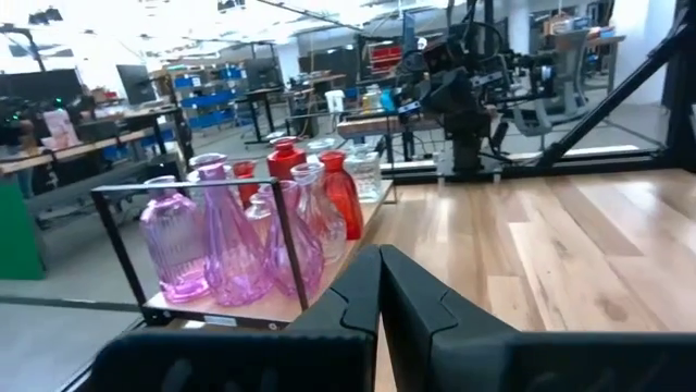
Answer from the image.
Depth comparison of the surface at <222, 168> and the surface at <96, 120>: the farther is the surface at <96, 120>.
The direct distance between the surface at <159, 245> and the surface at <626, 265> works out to 0.51 metres.
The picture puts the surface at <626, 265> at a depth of 0.39 metres.
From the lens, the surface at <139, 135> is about 3.60 metres away.
